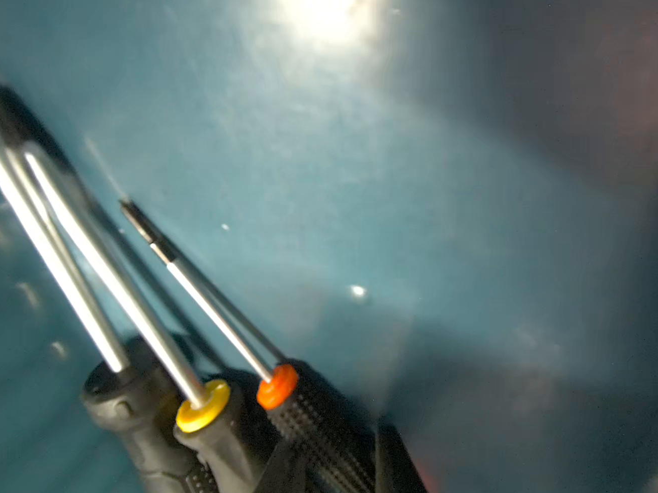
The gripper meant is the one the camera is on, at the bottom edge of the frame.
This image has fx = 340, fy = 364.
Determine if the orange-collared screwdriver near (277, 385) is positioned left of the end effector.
Yes.
